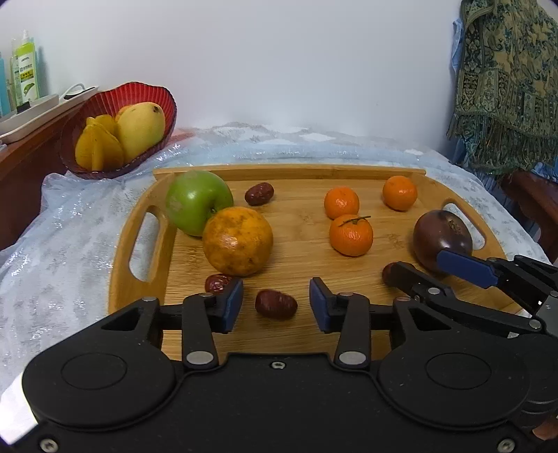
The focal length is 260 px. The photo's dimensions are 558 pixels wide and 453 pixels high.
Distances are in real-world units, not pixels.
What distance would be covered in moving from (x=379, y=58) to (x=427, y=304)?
60.0 cm

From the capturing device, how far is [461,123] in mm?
508

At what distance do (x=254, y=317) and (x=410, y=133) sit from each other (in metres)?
0.676

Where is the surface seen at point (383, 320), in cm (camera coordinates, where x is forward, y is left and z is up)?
(9.2, -4.2, -4.0)

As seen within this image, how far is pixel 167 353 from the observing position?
5.63 inches

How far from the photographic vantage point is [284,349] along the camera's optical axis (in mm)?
157

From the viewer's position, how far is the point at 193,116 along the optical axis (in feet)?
1.837

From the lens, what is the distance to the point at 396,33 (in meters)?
0.458

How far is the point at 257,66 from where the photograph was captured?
50.5cm

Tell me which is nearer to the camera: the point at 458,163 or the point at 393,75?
the point at 393,75

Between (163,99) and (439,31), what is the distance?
682 mm

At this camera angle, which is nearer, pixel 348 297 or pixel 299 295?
pixel 348 297

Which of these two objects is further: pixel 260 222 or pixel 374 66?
pixel 374 66

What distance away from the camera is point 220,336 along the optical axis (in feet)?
0.526

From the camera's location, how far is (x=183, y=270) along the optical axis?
0.201 meters

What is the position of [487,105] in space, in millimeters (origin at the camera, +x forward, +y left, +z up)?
(432, -512, 277)

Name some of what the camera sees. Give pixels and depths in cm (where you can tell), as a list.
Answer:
- mango [141,128]: 31.2 cm
- dark purple tomato [442,239]: 19.3 cm
- red bowl [118,101]: 38.9 cm
- patterned cloth [505,87]
- pale blue cloth [70,261]: 20.1 cm
- green apple [196,202]: 20.0 cm

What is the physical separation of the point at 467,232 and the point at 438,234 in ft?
0.129
